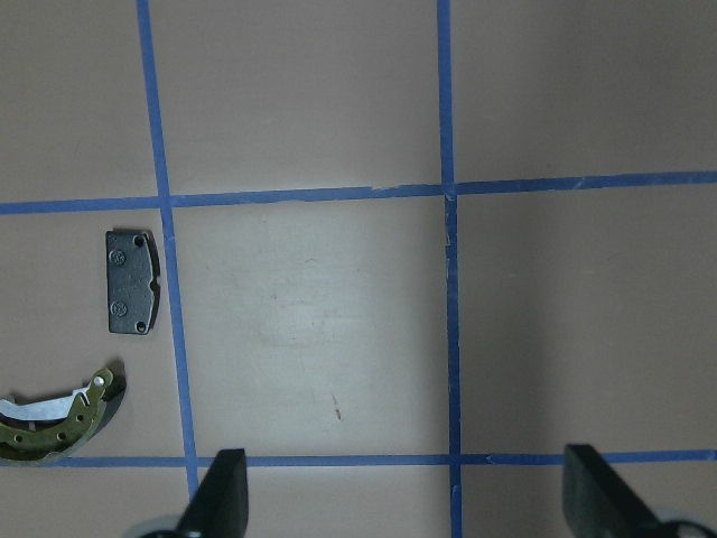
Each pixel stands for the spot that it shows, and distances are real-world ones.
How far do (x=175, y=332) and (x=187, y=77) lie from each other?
21.7 centimetres

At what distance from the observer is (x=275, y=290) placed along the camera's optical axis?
45.0 cm

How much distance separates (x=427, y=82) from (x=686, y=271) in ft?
0.861

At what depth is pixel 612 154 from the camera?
0.415 meters

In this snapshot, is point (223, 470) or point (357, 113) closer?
point (223, 470)

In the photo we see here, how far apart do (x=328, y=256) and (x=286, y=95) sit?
0.136 metres

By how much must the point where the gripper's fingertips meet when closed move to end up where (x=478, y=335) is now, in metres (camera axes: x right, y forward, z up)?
(0.088, 0.286, 0.002)

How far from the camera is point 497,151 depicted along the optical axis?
0.420m

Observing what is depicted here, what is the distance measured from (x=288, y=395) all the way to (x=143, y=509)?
0.605ft

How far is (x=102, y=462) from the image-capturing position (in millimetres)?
487

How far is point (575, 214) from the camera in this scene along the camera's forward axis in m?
0.425

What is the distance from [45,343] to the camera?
1.546 ft

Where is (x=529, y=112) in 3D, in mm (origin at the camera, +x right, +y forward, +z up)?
(134, 414, 126)

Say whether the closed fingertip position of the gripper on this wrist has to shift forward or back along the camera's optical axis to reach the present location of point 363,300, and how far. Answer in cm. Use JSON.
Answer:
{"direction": "forward", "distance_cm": 28.7}

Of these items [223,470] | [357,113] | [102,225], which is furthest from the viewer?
[102,225]

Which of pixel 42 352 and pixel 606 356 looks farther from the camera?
pixel 42 352

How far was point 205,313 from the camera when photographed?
1.500ft

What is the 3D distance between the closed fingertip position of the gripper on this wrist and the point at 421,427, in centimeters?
31.6

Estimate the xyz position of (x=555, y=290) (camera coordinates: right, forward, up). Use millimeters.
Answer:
(162, 436, -17)

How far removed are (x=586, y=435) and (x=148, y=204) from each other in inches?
16.89

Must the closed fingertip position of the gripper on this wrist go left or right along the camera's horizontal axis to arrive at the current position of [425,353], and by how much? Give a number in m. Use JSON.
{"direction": "right", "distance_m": 0.043}

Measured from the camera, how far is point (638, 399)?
446mm

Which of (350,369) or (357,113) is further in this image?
(350,369)

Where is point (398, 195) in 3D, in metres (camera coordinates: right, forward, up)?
(0.030, 0.431, 0.063)

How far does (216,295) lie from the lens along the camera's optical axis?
1.490 ft

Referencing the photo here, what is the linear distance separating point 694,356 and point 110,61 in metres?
0.546

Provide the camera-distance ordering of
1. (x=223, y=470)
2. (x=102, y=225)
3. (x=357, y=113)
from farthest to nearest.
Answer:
(x=102, y=225), (x=357, y=113), (x=223, y=470)
